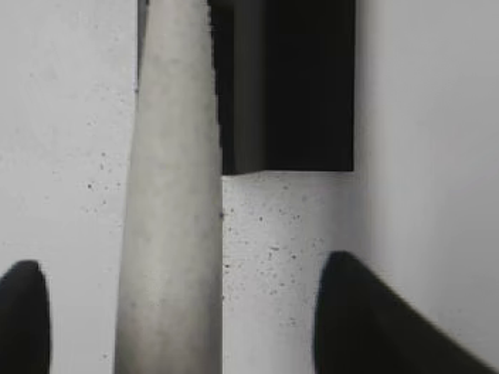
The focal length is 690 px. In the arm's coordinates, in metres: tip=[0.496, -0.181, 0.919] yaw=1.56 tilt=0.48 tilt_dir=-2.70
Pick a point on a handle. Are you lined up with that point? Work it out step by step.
Handle: at (172, 208)
Going straight down, the gripper lands at: (184, 312)
Error right in the picture ≈ -0.001 m
Error up in the picture ≈ 0.018 m
Picture right, in the arm's axes = (cos(yaw), sin(yaw)) = (cos(1.56), sin(1.56)) = (0.011, 1.000)
Picture up, in the arm's axes = (-sin(yaw), cos(yaw)) = (-1.000, 0.011)
Move = error right * picture right + error up * picture up = -0.001 * (0.011, 1.000) + 0.018 * (-1.000, 0.011) = (-0.018, -0.001) m
Target = tip + move = (0.496, -0.181) + (-0.018, -0.001) = (0.478, -0.182) m
Length of the move = sqrt((-0.018)^2 + (-0.001)^2) = 0.018 m
Lined up (within 0.02 m)? 0.018 < 0.02, so yes
